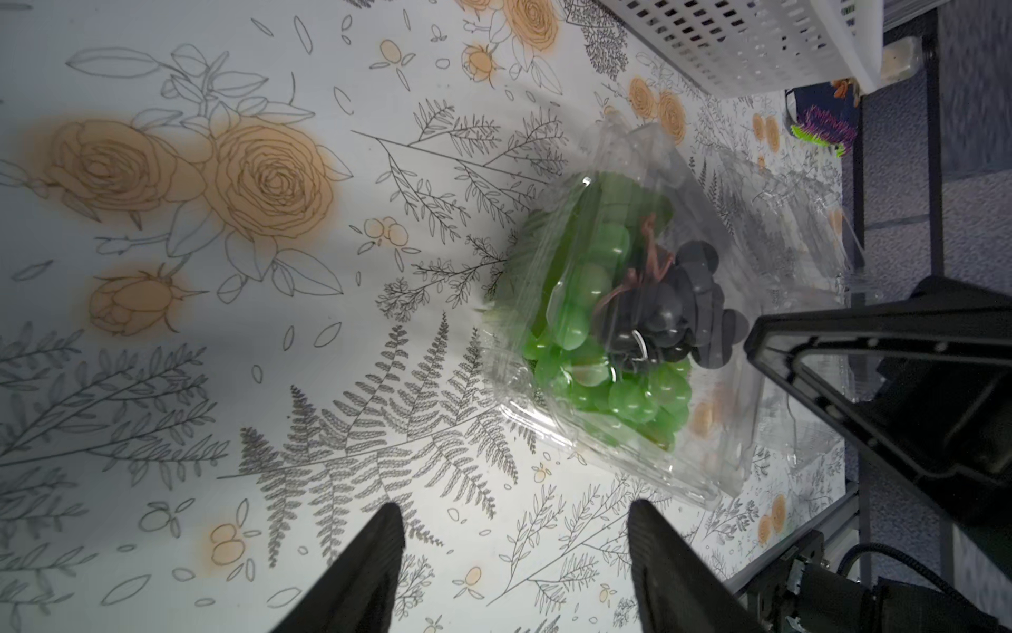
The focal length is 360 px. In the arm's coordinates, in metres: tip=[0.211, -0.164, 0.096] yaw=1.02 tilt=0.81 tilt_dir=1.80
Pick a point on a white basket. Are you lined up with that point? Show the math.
White basket: at (746, 47)
Spot straight below the gripper: (403, 444)
Offset right in the image ≈ 0.212 m
Offset up in the image ≈ 0.232 m
Image right, in the arm's axes = (cos(yaw), sin(yaw)) = (cos(1.02), sin(1.02)) = (0.523, 0.852)
Image up, in the arm's axes = (-sin(yaw), cos(yaw)) = (-0.852, 0.523)
Move = offset right × image right + offset up × image up = 0.212 × (0.523, 0.852) + 0.232 × (-0.852, 0.523) = (-0.087, 0.302) m
New position = tip + move = (0.211, -0.164) + (-0.087, 0.302) = (0.124, 0.138) m
Distance to move = √((-0.087)² + 0.302²) = 0.314 m
Lined up (within 0.02 m)? 0.314 ≥ 0.02, so no
